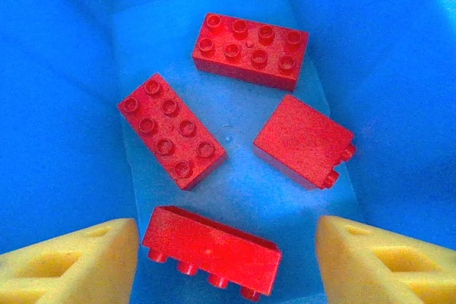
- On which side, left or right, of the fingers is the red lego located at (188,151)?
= left
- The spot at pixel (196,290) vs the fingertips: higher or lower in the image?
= lower
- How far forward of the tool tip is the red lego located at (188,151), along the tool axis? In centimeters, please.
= 7.1
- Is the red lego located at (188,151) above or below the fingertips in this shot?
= above
